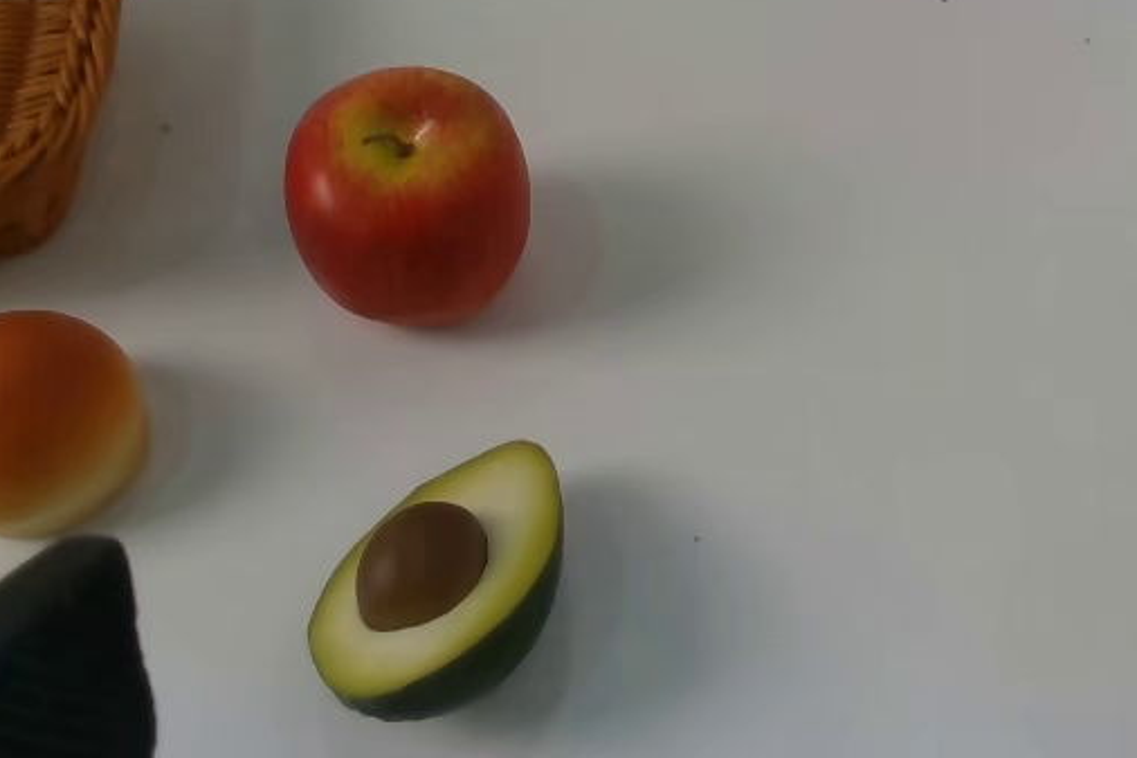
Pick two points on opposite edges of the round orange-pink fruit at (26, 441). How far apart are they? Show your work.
Real size: about 6.7 cm
Opposite edges: (26, 311), (26, 538)
Apparent size = 538 - 311 = 227 px
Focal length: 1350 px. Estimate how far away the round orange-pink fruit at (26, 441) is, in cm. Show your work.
Distance from the camera = focal length * real size / apparent size = 1350 * 6.7 / 227 = 39.8 cm
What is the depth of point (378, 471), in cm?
42.7
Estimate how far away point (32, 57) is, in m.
0.54
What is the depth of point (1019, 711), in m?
0.37
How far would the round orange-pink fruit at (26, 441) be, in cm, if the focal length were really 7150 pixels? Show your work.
Distance from the camera = focal length * real size / apparent size = 7150 * 6.7 / 227 = 211.0 cm
